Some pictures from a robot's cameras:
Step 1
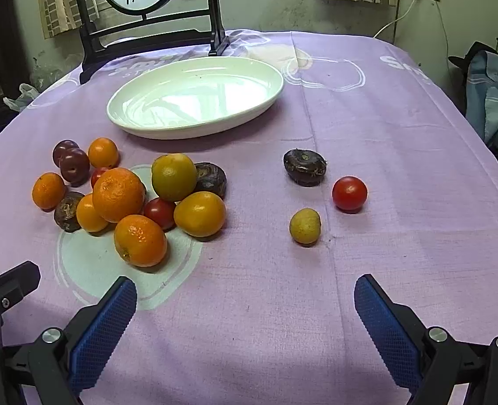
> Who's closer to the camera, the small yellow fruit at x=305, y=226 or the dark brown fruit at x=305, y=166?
small yellow fruit
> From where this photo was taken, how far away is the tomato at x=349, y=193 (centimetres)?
21.6
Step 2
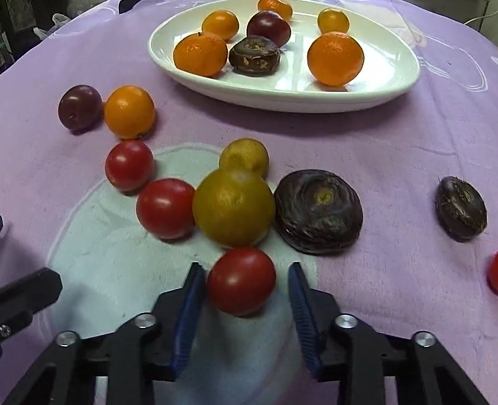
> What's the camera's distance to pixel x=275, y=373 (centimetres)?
10.1
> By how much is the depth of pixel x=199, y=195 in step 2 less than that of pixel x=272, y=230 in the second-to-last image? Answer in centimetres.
10.6
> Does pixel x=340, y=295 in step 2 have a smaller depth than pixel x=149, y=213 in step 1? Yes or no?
yes
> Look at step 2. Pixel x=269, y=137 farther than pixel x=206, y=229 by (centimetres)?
6.0
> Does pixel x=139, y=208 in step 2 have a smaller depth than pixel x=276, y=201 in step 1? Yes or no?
yes
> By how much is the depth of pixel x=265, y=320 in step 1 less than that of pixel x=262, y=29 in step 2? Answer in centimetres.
3.9
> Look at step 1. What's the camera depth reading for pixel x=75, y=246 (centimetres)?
21.7
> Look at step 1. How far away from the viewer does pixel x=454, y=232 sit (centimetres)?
19.6
